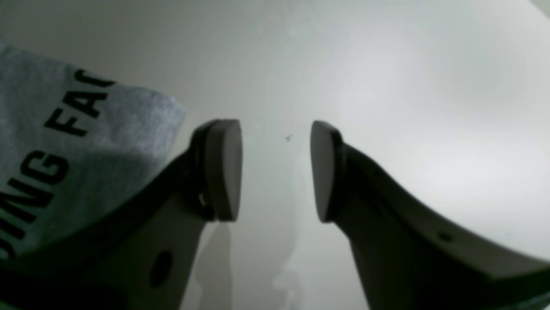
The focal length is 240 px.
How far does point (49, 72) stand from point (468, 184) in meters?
0.382

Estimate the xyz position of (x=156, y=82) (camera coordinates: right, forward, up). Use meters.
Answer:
(-0.114, 0.222, 0.069)

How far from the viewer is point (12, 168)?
17.3cm

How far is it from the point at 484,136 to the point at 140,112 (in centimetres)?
31.9

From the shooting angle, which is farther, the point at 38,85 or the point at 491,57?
the point at 491,57

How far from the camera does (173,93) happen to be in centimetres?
22.1

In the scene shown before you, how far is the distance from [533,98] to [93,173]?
42.0 centimetres

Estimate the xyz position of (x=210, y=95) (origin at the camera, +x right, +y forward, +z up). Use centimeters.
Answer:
(-6.3, 22.5, 5.7)

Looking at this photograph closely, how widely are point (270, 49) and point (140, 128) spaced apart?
14.3cm

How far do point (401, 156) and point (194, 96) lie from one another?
20.5 cm

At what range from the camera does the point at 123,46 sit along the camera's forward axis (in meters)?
0.226

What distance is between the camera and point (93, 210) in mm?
173

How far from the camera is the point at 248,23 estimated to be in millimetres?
241

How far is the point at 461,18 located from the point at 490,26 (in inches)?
1.34

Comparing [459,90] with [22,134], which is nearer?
[22,134]

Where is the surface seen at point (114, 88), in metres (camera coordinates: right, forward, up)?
(-0.131, 0.190, 0.054)

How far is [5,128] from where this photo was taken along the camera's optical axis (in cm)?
17.9

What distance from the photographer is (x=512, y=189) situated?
8.80 inches

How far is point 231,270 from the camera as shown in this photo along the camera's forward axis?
195mm

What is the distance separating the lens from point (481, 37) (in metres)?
0.253
